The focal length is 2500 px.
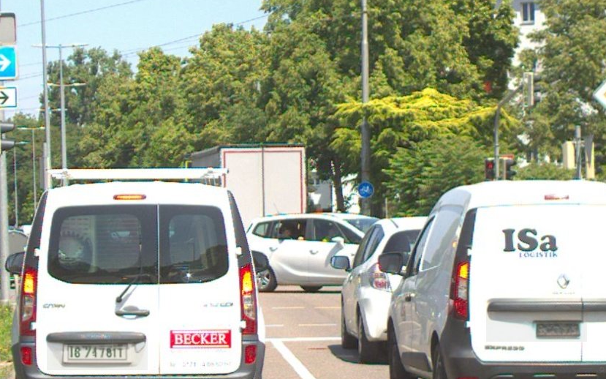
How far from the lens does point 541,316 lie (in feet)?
59.4

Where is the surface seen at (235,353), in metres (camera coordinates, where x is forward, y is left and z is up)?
(17.16, 0.46, -1.11)

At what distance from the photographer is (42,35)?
38893 millimetres

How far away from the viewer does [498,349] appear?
18192 millimetres

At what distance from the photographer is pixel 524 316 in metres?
18.1

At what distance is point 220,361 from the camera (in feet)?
56.3

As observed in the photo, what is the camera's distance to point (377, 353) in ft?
90.8

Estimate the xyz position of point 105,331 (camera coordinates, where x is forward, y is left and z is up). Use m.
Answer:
(17.04, 1.35, -0.96)

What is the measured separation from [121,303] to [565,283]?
3323mm

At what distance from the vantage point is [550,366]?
18.1 metres

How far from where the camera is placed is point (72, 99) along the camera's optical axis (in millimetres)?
39198

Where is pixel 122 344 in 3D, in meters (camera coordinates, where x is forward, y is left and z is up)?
(17.10, 1.24, -1.05)

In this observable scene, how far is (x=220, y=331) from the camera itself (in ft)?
56.3

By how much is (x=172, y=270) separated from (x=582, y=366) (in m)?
3.16

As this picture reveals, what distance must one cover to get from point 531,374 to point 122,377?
120 inches
